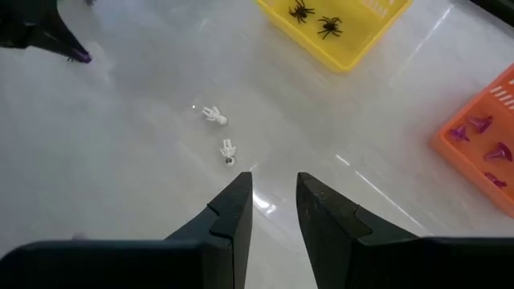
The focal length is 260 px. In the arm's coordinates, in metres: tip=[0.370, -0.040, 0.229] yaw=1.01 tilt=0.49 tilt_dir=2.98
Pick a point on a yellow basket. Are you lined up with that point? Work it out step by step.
Yellow basket: at (368, 16)
Spot straight below the gripper: (299, 174)
Offset right in the image ≈ 0.090 m
Offset up in the image ≈ 0.201 m
Image right, in the arm's axes = (cos(yaw), sin(yaw)) = (cos(1.01), sin(1.01)) = (0.532, 0.847)
Image up, in the arm's axes = (-sin(yaw), cos(yaw)) = (-0.847, 0.532)
Move = offset right × image right + offset up × image up = 0.090 × (0.532, 0.847) + 0.201 × (-0.847, 0.532) = (-0.122, 0.183) m
Goal = tip + move = (0.370, -0.040) + (-0.122, 0.183) = (0.248, 0.143) m
Length of the move = √((-0.122)² + 0.183²) = 0.220 m
Lined up (within 0.02 m)? 0.220 ≥ 0.02, so no
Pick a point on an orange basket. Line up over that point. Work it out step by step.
Orange basket: at (474, 140)
Spot straight below the gripper: (299, 174)
Offset right in the image ≈ 0.206 m
Offset up in the image ≈ 0.041 m
Image right, in the arm's axes = (cos(yaw), sin(yaw)) = (cos(1.01), sin(1.01)) = (0.532, 0.847)
Image up, in the arm's axes = (-sin(yaw), cos(yaw)) = (-0.847, 0.532)
Move = offset right × image right + offset up × image up = 0.206 × (0.532, 0.847) + 0.041 × (-0.847, 0.532) = (0.075, 0.196) m
Goal = tip + move = (0.370, -0.040) + (0.075, 0.196) = (0.445, 0.156) m
Length of the move = √(0.075² + 0.196²) = 0.210 m
Lined up before moving (within 0.02 m)? 0.210 ≥ 0.02, so no
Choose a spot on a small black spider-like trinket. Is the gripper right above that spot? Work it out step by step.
Small black spider-like trinket: at (300, 12)
Spot straight below the gripper: (299, 174)
Offset right in the image ≈ 0.006 m
Offset up in the image ≈ 0.214 m
Image right, in the arm's axes = (cos(yaw), sin(yaw)) = (cos(1.01), sin(1.01)) = (0.532, 0.847)
Image up, in the arm's axes = (-sin(yaw), cos(yaw)) = (-0.847, 0.532)
Move = offset right × image right + offset up × image up = 0.006 × (0.532, 0.847) + 0.214 × (-0.847, 0.532) = (-0.178, 0.119) m
Goal = tip + move = (0.370, -0.040) + (-0.178, 0.119) = (0.192, 0.079) m
Length of the move = √((-0.178)² + 0.119²) = 0.214 m
Lined up (within 0.02 m)? 0.214 ≥ 0.02, so no
